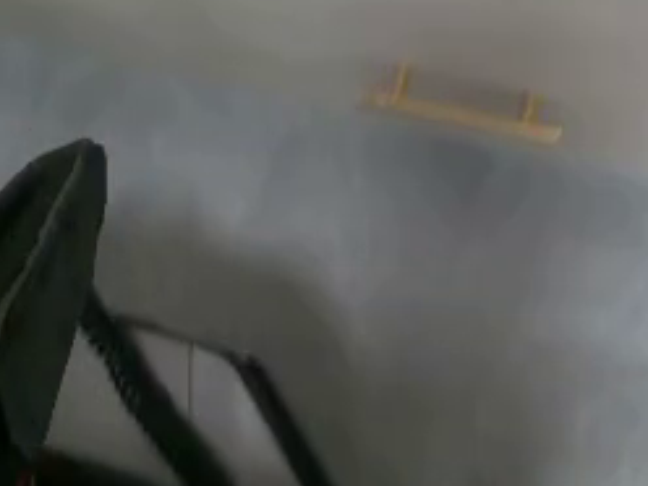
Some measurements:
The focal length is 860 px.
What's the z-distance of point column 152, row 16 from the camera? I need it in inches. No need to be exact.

27 in

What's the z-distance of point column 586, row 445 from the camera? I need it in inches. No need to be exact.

29 in

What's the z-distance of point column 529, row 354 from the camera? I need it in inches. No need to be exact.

30 in

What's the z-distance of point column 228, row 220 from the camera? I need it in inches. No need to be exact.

32 in

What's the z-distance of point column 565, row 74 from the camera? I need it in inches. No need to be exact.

23 in

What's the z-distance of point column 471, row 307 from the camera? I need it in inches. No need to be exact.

30 in

